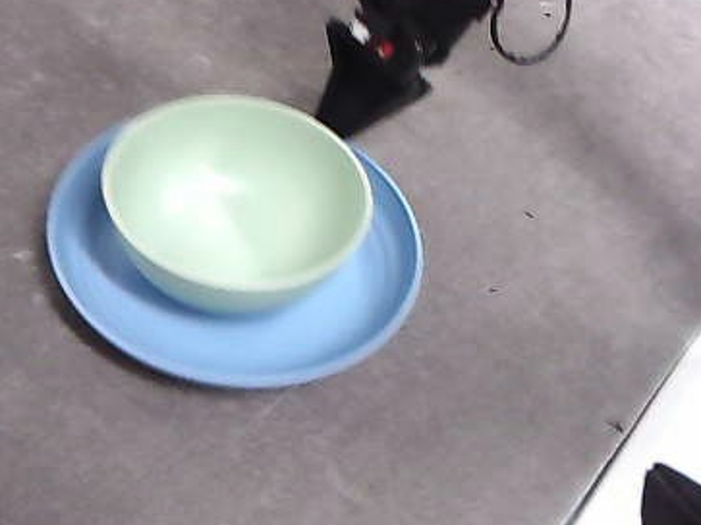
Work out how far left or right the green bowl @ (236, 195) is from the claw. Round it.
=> 0.05 metres left
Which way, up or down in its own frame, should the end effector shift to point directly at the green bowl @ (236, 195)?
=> down
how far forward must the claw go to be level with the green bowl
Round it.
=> 0.39 metres
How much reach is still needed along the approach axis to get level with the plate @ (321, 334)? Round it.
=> 0.33 metres
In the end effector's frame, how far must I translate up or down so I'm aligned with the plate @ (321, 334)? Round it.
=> 0.12 metres down
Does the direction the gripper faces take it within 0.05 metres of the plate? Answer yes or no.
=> no
